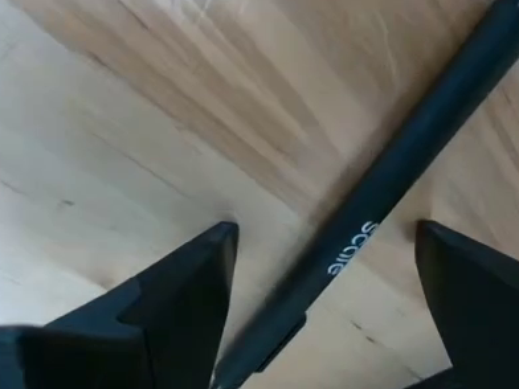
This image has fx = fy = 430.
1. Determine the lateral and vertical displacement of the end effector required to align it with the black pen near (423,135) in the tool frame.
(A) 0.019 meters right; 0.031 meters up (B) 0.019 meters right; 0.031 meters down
(A) 0.019 meters right; 0.031 meters up
